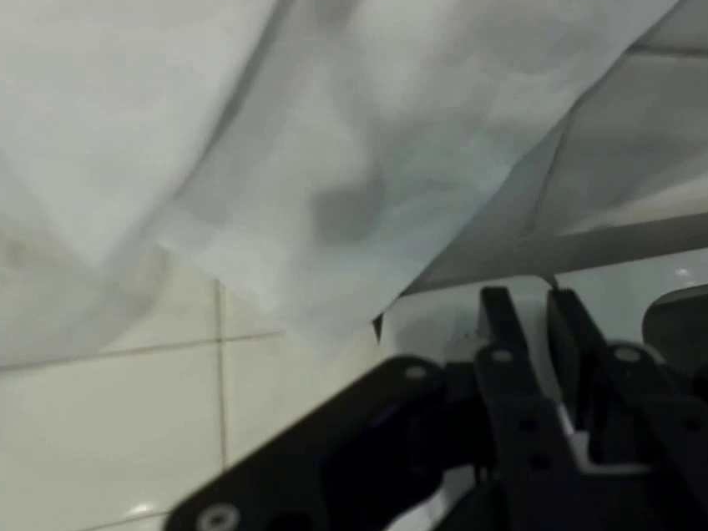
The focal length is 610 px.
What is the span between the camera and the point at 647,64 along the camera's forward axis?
7.33 inches

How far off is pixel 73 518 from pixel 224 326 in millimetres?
122

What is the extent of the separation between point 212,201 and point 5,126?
0.163ft

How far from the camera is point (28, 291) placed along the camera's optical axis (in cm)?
19.0

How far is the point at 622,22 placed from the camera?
155 mm

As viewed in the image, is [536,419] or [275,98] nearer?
[536,419]

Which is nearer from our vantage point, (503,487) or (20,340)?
(503,487)

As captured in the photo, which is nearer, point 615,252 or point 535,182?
point 535,182

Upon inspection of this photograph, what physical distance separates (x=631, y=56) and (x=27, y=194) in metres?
0.169

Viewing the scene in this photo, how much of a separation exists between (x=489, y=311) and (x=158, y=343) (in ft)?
0.395

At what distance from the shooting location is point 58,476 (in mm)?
251

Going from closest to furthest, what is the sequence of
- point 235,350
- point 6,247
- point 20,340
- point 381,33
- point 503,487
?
point 503,487
point 381,33
point 6,247
point 20,340
point 235,350

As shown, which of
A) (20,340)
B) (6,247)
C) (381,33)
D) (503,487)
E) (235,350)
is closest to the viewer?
(503,487)

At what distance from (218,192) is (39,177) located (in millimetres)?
43

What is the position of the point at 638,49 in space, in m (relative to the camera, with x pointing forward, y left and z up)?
(0.181, -0.088, 0.067)

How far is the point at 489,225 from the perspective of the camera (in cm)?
21.7

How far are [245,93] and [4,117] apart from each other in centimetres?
5.1

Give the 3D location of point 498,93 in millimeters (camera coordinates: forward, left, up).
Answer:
(164, -39, 47)

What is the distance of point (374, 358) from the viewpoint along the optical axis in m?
0.252

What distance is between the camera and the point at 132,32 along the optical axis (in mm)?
129

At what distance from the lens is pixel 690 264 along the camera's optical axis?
218 millimetres

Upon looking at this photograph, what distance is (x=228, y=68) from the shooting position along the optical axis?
12.6 cm

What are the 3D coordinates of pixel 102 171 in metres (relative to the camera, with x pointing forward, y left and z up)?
(0.135, 0.052, 0.020)
